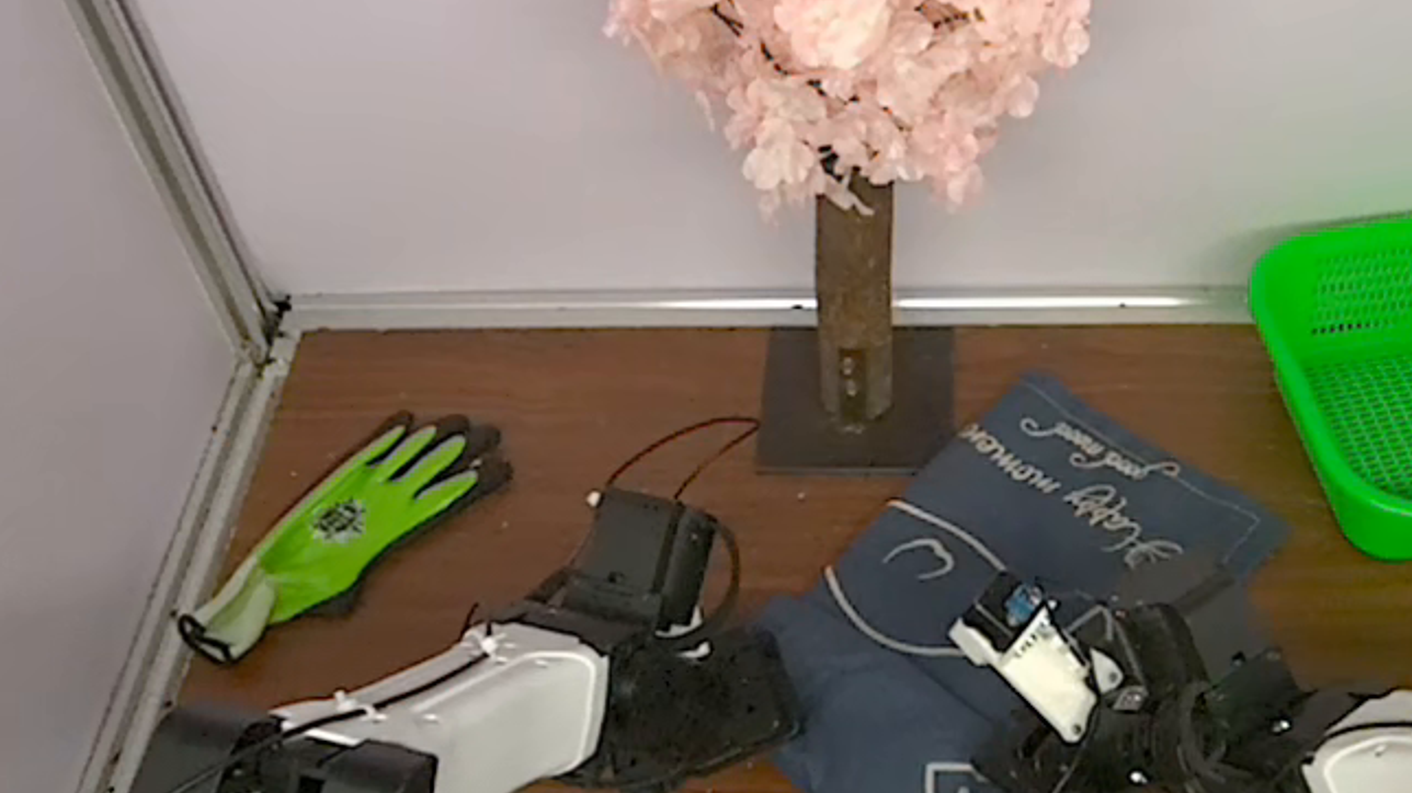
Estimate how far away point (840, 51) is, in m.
0.747
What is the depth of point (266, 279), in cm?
126.7
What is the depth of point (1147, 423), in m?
1.162
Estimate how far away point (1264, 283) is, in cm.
113.6
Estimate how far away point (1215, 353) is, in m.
1.218
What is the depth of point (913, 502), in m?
1.106
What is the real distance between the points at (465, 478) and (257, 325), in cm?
27.4
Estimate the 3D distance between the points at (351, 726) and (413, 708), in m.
0.033
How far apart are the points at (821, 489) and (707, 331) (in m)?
0.176
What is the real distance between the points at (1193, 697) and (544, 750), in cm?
30.1
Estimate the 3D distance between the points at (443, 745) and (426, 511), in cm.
55.3
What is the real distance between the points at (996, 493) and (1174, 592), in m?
0.364
